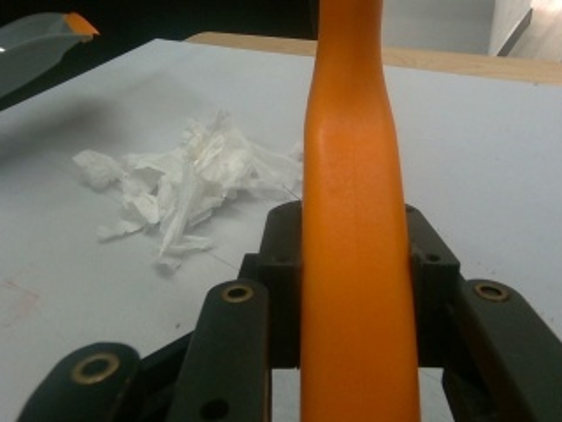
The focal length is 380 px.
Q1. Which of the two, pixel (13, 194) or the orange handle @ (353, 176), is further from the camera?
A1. Pixel (13, 194)

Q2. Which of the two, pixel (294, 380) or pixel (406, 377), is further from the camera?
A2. Pixel (294, 380)

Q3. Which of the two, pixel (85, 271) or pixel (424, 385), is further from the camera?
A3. Pixel (85, 271)

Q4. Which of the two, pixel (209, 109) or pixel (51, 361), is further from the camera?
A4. Pixel (209, 109)

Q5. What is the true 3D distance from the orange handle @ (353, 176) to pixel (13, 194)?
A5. 0.390 m

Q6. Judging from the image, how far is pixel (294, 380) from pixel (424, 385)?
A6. 0.061 m

